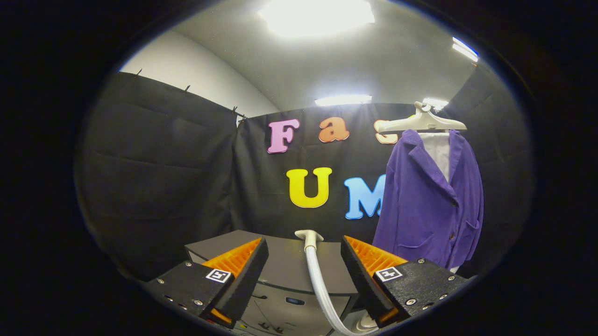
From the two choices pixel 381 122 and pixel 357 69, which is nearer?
pixel 381 122

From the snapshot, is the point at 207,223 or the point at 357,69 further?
the point at 357,69

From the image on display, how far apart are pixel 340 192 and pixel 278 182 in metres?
0.435

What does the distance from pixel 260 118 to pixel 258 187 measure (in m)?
0.714

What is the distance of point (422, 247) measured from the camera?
27.9 cm

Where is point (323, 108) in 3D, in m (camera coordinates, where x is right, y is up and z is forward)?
(0.167, 0.642, 1.180)

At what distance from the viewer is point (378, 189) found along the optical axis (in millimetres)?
897

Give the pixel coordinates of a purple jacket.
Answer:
(432, 200)

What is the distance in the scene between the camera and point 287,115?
1.219m

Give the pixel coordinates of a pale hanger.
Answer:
(423, 122)

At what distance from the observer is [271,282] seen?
0.260 m

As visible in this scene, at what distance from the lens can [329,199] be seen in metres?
0.975

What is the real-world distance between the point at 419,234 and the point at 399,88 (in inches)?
131.17

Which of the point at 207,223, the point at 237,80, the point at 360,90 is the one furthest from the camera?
the point at 360,90

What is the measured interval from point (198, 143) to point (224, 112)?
46.9cm

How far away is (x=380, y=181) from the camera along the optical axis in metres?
0.905

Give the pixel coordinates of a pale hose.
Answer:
(320, 289)

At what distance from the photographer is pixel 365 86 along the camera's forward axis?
2.384 m

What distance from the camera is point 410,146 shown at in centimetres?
36.0

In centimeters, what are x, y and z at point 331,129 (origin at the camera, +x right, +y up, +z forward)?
(21.3, 38.8, 110.4)
